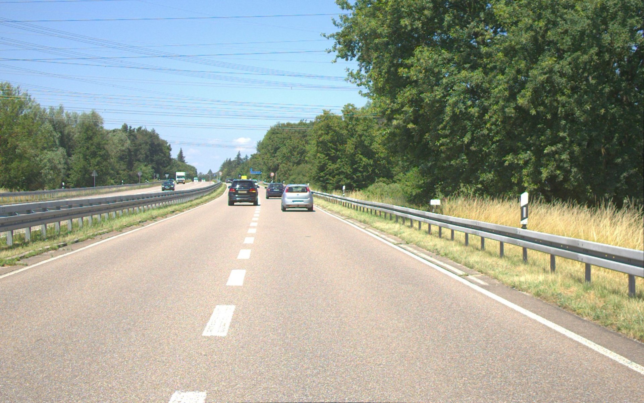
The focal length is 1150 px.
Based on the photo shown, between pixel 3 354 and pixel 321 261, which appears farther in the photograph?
pixel 321 261

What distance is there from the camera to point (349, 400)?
322 inches

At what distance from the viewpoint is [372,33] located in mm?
46368

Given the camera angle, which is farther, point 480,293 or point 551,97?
point 551,97

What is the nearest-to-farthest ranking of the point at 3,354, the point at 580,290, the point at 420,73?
the point at 3,354
the point at 580,290
the point at 420,73

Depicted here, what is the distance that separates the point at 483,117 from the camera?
1594 inches

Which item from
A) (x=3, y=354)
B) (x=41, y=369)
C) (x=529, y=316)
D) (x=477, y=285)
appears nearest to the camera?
(x=41, y=369)

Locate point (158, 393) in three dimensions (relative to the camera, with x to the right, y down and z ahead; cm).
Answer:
(-119, 143, 846)

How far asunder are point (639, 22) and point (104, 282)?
22.9m

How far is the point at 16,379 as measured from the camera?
29.2 ft

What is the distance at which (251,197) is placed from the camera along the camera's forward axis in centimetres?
7444

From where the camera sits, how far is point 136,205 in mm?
44828

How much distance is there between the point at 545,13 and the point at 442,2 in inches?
233

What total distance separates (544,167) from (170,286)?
916 inches

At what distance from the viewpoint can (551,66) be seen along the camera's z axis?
37.1m

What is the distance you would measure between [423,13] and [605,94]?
25.1 ft

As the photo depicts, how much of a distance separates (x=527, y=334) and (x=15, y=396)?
5623 mm

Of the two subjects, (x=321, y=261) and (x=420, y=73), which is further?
(x=420, y=73)

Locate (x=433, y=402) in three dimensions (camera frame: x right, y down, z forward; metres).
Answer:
(0.80, 1.43, 8.08)

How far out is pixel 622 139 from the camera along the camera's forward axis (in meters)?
36.8

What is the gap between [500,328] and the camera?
12302 mm

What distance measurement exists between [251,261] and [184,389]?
13.9 meters

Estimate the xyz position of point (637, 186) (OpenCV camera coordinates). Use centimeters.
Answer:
(1031, -35, 3733)
